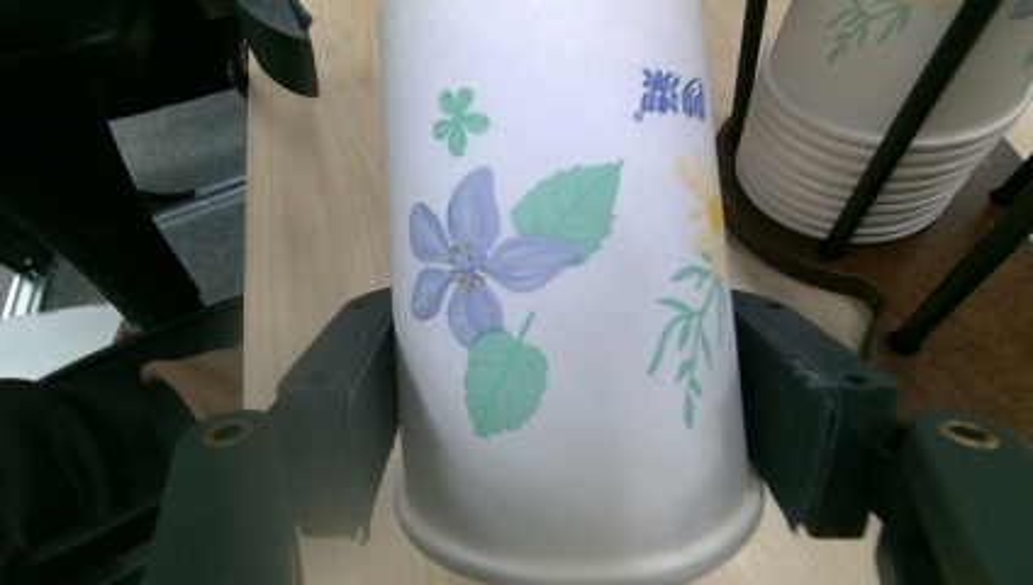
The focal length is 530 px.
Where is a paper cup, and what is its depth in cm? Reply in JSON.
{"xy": [578, 481], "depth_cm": 5.9}
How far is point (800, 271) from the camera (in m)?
0.18
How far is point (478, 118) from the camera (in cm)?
6.1
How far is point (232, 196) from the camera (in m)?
1.31
